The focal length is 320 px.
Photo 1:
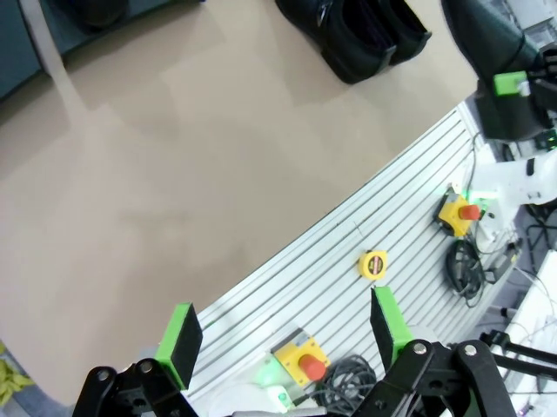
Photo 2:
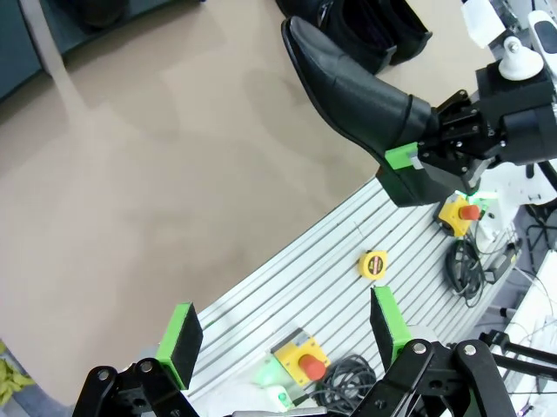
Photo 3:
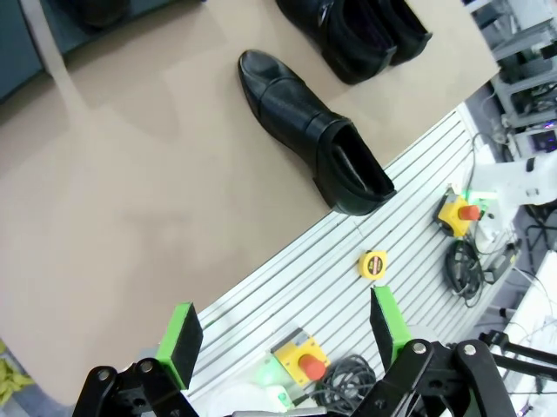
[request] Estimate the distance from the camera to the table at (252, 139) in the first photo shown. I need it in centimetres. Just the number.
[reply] 41.7
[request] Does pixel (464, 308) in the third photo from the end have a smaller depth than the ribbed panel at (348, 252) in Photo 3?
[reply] No.
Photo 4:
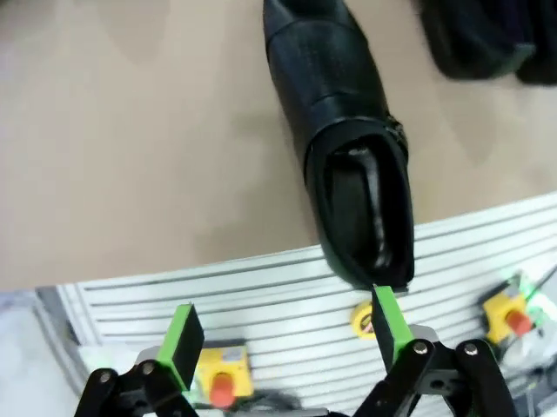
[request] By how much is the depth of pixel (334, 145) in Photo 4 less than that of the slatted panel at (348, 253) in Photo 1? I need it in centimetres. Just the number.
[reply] 44.7
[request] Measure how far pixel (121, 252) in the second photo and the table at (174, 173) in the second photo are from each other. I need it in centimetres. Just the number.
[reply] 11.9
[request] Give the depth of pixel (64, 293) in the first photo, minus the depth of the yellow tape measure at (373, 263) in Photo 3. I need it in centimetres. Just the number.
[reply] -29.6
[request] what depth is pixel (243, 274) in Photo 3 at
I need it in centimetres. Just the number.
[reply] 41.0
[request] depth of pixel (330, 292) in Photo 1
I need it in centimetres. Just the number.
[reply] 61.1
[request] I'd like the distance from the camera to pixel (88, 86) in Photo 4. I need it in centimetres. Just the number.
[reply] 24.9
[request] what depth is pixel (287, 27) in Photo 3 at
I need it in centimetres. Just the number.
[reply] 43.9
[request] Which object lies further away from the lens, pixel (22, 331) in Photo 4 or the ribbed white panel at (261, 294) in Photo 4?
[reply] pixel (22, 331) in Photo 4
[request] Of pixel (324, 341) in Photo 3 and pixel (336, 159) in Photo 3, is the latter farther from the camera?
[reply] No.
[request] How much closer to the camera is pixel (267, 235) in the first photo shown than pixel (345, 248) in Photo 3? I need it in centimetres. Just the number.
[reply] 20.3
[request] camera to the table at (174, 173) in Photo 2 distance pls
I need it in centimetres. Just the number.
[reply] 38.1
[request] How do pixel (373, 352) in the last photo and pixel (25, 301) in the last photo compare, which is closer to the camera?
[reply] pixel (373, 352) in the last photo
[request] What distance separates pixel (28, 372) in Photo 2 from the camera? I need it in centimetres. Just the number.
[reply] 29.6
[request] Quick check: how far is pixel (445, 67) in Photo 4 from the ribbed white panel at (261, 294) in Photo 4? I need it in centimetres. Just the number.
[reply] 38.0
